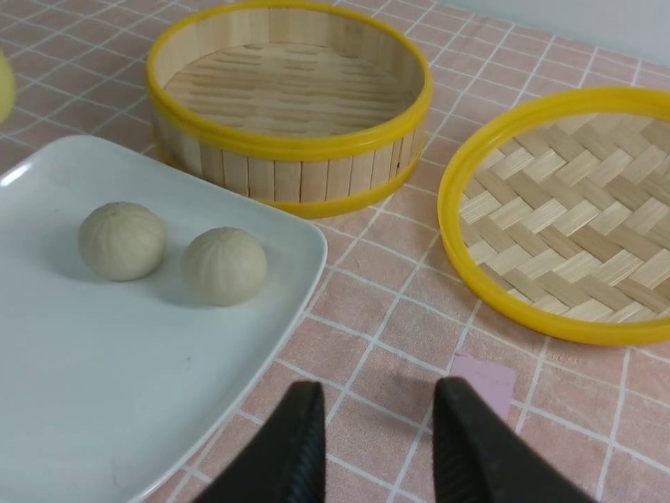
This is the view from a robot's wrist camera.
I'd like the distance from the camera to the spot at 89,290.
I'd say 403 mm.
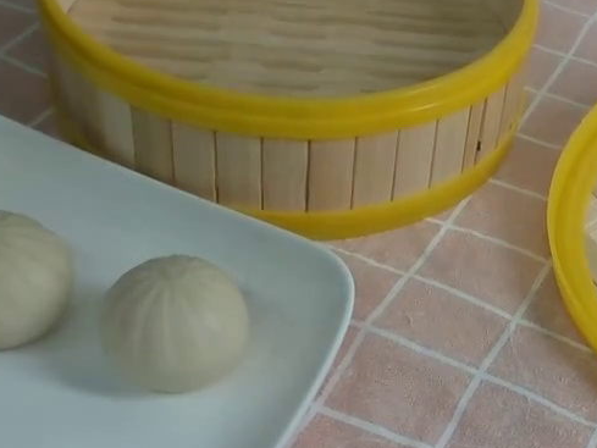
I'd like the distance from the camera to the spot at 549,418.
I'd say 395 mm.
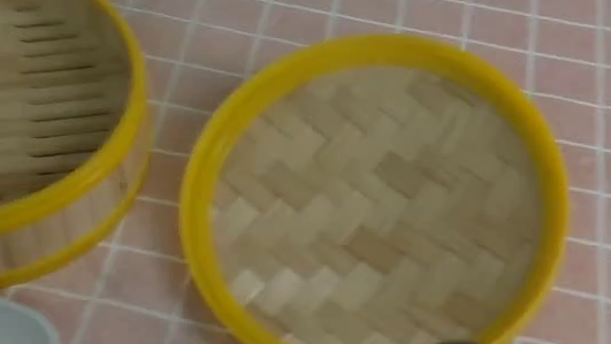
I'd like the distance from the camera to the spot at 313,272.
I'd say 607 mm.
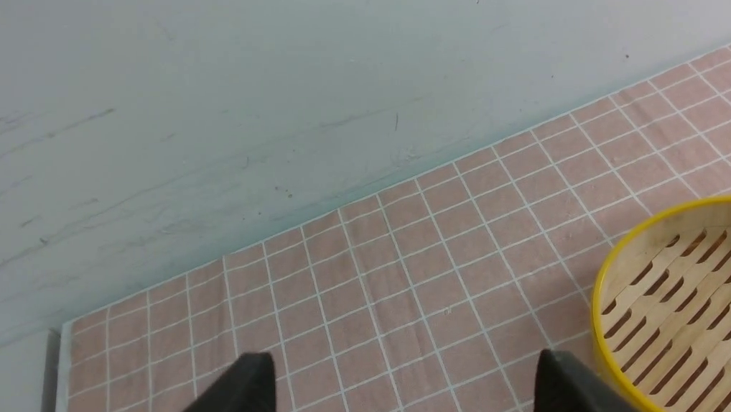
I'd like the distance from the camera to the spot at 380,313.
I'd say 651 mm.
